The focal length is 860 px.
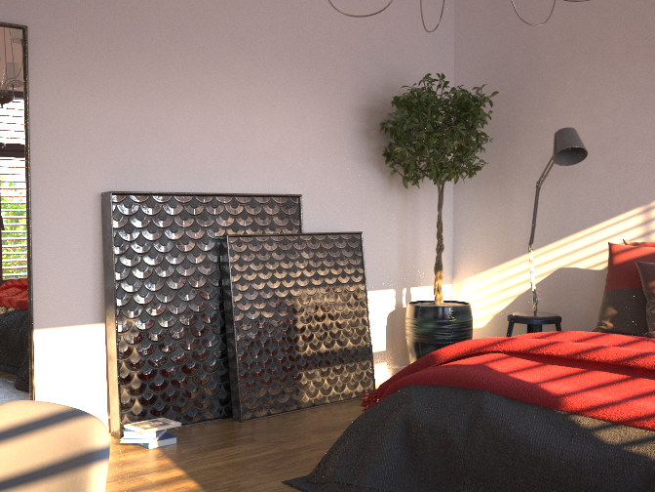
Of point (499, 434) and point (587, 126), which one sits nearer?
point (499, 434)

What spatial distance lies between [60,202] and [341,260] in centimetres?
174

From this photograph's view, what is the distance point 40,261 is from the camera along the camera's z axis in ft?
13.8

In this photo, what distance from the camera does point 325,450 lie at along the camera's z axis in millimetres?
4116

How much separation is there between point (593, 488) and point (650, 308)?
167 cm

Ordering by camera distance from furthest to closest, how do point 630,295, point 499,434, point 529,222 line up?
point 529,222 > point 630,295 > point 499,434

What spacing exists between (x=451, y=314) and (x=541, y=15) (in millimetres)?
2041

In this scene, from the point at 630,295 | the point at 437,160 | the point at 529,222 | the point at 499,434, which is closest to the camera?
the point at 499,434

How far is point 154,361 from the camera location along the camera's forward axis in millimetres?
4493

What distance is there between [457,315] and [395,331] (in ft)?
1.93

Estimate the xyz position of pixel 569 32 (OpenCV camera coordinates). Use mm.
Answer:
(1537, -1351, 5465)

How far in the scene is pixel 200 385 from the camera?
184 inches

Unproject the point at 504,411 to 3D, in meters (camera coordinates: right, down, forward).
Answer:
(0.64, 0.60, 3.11)

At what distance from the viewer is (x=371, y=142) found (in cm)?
567

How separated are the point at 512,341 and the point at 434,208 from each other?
2759mm

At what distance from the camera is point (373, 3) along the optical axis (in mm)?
5639

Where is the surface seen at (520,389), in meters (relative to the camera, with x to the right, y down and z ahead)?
(0.71, 0.52, 3.13)

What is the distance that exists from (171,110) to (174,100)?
64 millimetres

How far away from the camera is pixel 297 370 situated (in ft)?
16.3

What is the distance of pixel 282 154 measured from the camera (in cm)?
518

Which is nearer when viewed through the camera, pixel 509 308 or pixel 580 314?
pixel 580 314

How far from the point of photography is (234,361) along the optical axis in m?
4.70
